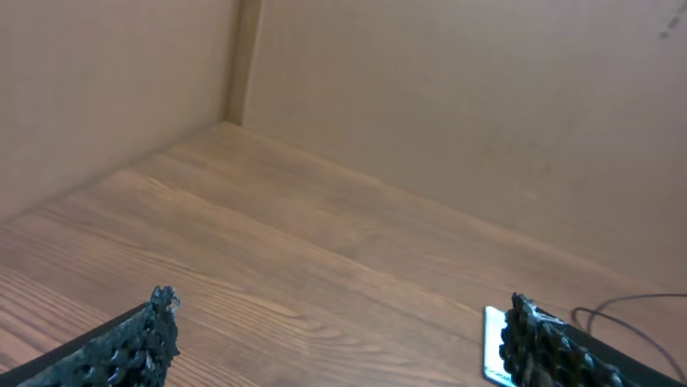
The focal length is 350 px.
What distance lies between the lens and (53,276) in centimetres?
46.7

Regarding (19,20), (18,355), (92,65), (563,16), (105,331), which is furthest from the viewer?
(563,16)

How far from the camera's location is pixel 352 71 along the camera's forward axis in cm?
88.9

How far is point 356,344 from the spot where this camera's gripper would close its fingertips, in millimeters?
452

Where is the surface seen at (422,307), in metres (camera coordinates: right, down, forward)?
(0.135, 0.197, 0.604)

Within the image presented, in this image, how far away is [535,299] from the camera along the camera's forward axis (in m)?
0.713

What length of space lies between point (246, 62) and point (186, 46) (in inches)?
7.84

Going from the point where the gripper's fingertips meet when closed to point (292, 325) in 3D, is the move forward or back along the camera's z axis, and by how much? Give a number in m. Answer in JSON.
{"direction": "forward", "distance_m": 0.410}

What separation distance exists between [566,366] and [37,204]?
0.740 meters

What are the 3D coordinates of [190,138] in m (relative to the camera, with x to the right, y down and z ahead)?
(-0.395, -0.143, 0.892)

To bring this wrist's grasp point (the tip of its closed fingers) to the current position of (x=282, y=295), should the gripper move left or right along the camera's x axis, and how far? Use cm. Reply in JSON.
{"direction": "left", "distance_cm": 9.6}

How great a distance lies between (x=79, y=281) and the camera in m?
0.473

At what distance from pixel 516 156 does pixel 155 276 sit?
2.707ft

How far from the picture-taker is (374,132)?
0.940m

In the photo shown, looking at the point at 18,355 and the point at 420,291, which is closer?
the point at 18,355

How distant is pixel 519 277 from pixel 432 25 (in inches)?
23.65

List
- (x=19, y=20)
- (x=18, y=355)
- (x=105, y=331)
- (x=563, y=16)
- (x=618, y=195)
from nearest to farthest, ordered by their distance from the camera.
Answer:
(x=105, y=331) < (x=18, y=355) < (x=19, y=20) < (x=563, y=16) < (x=618, y=195)

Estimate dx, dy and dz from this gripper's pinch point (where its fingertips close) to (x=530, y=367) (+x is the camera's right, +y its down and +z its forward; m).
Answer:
(0.047, 0.009, -0.010)

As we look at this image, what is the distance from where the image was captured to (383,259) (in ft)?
2.256

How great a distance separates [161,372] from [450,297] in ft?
2.056

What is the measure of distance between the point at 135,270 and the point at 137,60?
0.406 meters

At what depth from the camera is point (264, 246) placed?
0.626 meters

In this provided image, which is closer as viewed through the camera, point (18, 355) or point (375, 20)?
point (18, 355)

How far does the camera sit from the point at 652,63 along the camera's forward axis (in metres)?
0.725

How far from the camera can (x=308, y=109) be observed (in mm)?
960

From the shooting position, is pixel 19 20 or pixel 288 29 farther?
pixel 288 29

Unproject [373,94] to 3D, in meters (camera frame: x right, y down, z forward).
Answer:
(0.073, -0.257, 0.899)
